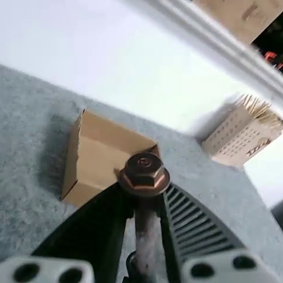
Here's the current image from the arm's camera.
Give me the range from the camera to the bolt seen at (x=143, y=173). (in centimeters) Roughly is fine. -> Approximately 11 cm
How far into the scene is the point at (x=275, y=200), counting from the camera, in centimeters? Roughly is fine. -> Approximately 119 cm
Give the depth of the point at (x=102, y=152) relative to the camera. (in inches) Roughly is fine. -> Approximately 19 in
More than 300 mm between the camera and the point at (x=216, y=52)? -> Yes
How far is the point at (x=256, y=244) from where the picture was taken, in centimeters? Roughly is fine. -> Approximately 56 cm
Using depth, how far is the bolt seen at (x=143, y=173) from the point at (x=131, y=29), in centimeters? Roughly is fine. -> Approximately 44 cm
